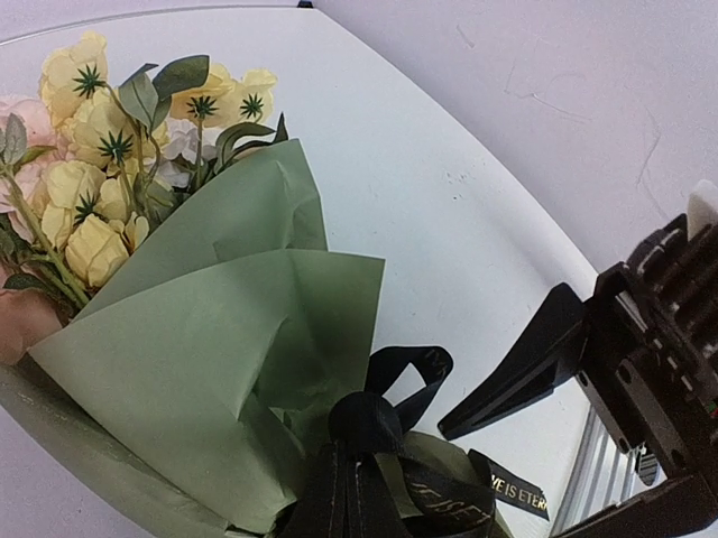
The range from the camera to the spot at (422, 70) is 22.5 in.
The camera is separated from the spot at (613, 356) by 5.1 in.
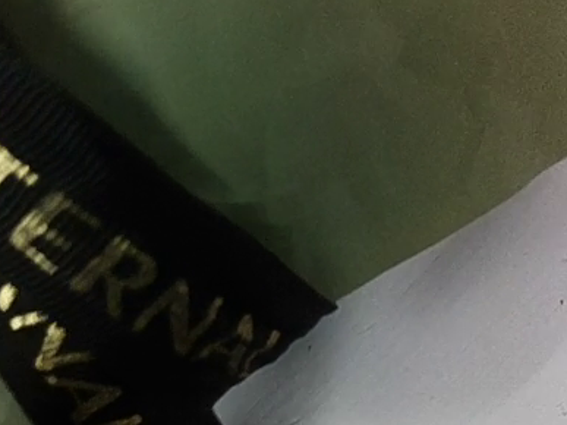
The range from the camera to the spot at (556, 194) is 4.6 in.
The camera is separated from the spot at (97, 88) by 2.5 in.
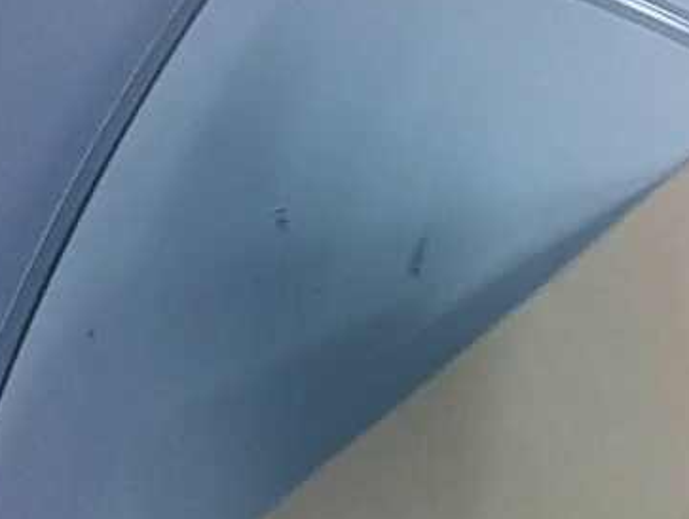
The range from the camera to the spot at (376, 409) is 10.4 in.
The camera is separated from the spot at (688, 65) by 13.0 in.
